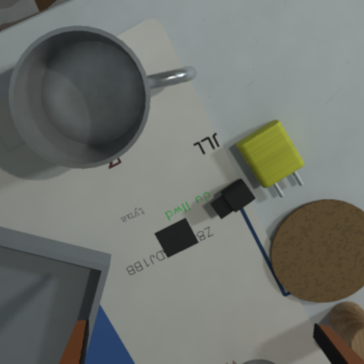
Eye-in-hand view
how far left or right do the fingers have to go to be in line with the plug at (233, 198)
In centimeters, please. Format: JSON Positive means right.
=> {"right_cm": 6.5}
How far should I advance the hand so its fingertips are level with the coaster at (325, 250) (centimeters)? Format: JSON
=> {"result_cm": 24.3}
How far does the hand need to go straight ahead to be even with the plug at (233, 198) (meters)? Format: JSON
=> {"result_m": 0.232}
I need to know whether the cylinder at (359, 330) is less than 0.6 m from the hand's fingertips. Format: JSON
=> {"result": true}
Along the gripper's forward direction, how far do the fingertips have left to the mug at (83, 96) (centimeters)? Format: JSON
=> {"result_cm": 24.6}
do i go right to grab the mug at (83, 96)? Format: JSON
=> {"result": false}
